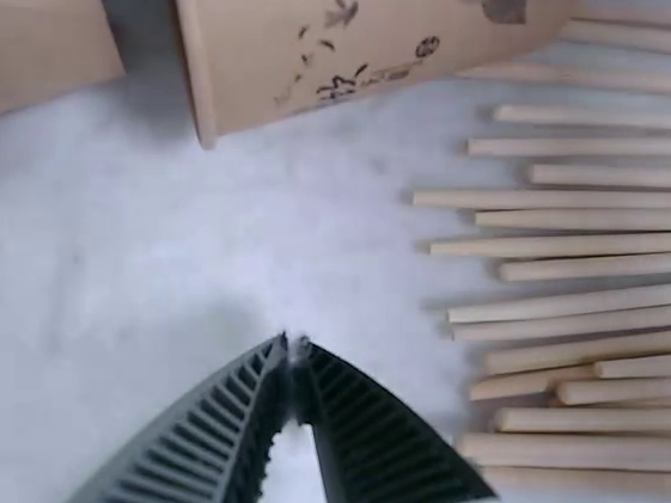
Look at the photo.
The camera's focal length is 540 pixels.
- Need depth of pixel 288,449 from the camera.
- 13.2 centimetres or so.
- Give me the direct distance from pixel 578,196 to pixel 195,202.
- Roughly 10.4 centimetres in a straight line.
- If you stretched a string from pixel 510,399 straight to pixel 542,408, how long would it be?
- 0.8 centimetres
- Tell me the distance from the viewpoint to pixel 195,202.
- That's 14.5 centimetres.
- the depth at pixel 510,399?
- I'd estimate 13.9 centimetres.
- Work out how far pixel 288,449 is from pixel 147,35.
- Around 12.0 centimetres, point to point.
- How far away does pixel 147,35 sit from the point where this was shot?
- Maybe 15.4 centimetres.
